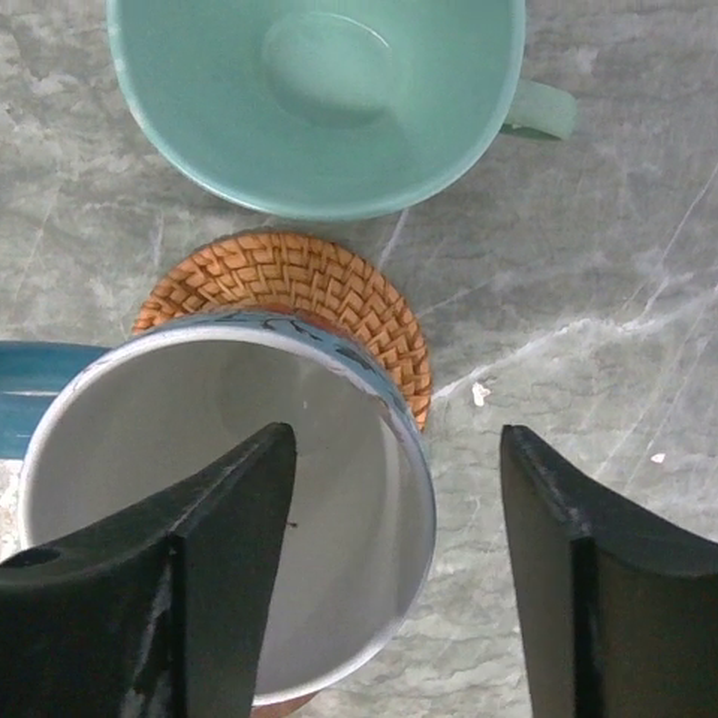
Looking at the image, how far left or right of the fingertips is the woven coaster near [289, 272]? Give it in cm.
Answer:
left 4.0 cm
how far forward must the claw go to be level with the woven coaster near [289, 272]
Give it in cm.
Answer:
8.3 cm
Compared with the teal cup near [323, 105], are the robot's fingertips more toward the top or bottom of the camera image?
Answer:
bottom
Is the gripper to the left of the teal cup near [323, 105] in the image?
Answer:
no
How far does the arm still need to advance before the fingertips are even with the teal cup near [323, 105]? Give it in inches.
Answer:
4.5 in
